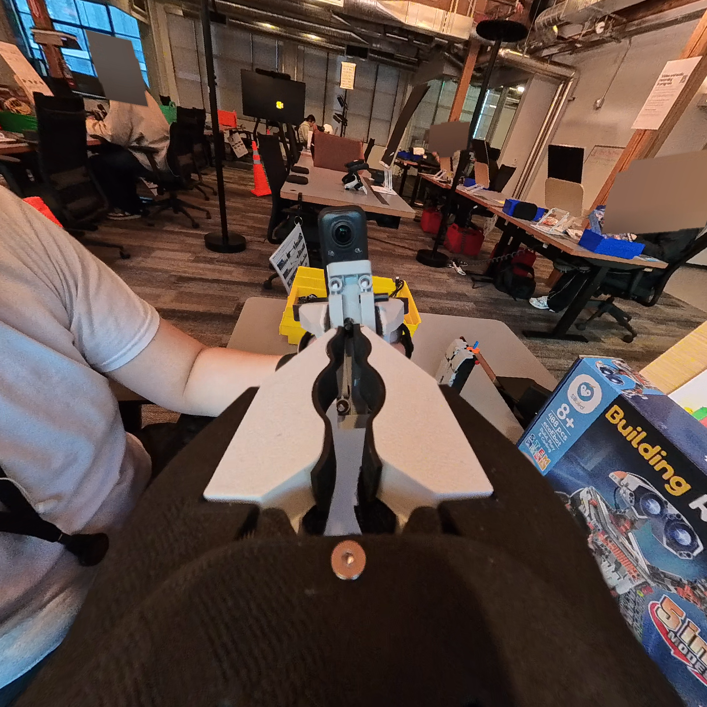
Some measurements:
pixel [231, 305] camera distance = 207.0 centimeters.
